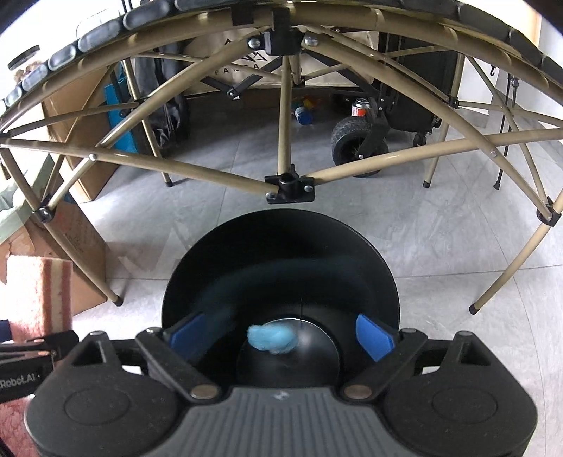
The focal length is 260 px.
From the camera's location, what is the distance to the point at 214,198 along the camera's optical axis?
0.73m

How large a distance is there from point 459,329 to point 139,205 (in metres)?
0.95

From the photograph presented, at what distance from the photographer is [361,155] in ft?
2.24

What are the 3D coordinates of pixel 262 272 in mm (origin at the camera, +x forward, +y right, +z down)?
(353, -28, 25)

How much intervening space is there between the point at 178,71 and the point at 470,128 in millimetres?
695

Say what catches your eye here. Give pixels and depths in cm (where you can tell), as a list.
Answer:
- blue crumpled wad (273,339)
- wheeled cart (355,146): 69.6 cm

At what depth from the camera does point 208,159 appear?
0.86m

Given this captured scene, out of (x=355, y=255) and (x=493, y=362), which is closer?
(x=493, y=362)

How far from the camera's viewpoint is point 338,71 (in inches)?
21.51

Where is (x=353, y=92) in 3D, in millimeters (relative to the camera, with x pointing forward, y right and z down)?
(605, 195, -445)

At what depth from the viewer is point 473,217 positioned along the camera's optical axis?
2.117 feet

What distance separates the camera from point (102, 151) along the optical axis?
0.683 feet

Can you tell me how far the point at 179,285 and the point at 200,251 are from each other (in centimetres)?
4.5

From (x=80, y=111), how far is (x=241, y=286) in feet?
1.51

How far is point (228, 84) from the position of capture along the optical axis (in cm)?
61.6

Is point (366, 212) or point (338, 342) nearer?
point (338, 342)

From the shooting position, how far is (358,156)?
0.69 m

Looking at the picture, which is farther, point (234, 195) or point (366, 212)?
point (234, 195)
